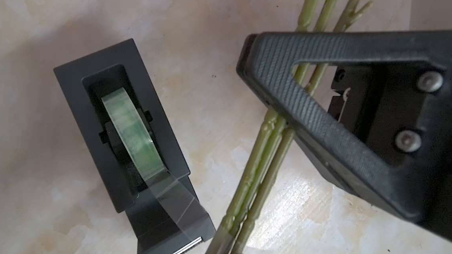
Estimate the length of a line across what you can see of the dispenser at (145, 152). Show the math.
Actual size ≈ 4.3 cm
Edges: (99, 173), (176, 139)
Apparent size = √((176 − 99)² + (173 − 139)²) = 84 px
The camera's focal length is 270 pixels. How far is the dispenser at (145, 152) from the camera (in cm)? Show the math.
Depth = focal length × actual size / apparent size = 270 × 4.3 / 84 = 13.8 cm
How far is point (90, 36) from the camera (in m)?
0.193
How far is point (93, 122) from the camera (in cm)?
13.8
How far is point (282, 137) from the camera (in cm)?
9.9
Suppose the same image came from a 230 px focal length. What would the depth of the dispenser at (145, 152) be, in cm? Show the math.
Depth = focal length × actual size / apparent size = 230 × 4.3 / 84 = 11.8 cm
